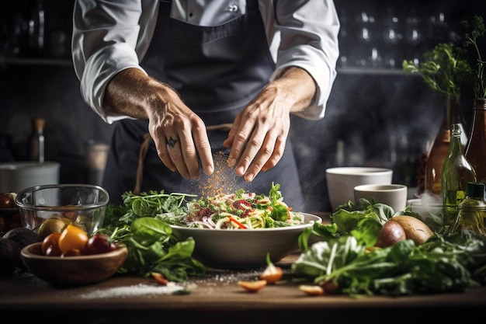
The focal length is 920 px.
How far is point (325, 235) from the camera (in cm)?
152.7
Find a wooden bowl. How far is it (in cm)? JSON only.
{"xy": [72, 266], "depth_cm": 136.4}
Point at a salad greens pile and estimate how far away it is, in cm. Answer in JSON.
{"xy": [151, 236], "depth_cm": 150.0}
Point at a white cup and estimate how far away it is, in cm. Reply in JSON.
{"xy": [352, 180], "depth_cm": 197.7}
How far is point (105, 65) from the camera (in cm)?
200.0
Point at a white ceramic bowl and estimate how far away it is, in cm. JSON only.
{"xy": [244, 244], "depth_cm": 146.8}
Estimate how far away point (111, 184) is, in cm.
242.1
